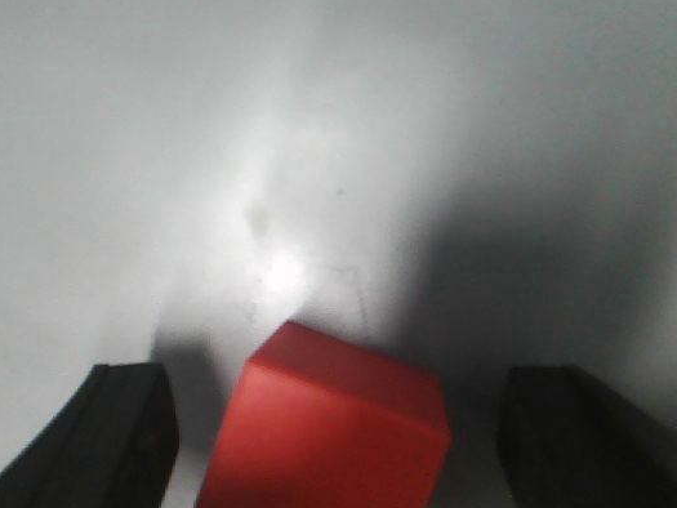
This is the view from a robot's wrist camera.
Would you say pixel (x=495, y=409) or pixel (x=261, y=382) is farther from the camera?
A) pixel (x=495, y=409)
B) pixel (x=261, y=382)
A
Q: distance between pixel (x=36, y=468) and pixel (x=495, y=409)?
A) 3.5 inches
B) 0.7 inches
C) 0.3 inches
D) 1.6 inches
A
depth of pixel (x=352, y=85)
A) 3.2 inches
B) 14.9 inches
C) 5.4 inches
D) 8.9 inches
C
